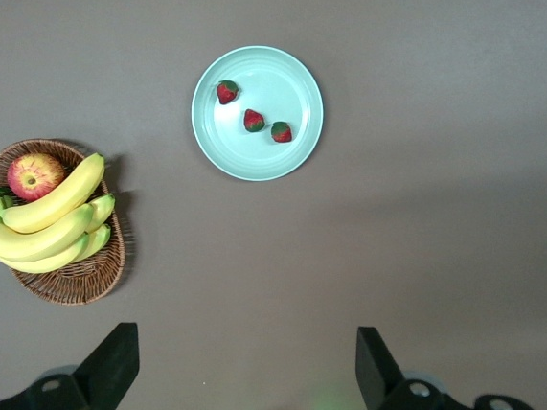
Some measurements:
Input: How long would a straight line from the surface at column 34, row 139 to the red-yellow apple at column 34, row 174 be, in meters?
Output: Looks like 0.063 m.
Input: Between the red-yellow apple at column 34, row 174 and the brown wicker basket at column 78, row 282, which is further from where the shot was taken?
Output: The brown wicker basket is more distant.
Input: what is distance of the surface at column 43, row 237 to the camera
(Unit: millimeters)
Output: Maybe 526 mm.
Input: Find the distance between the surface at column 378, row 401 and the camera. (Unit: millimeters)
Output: Roughly 115 mm.
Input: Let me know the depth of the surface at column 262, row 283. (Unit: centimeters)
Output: Around 64.3 cm.
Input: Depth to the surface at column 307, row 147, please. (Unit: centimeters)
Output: 57.8 cm, roughly.
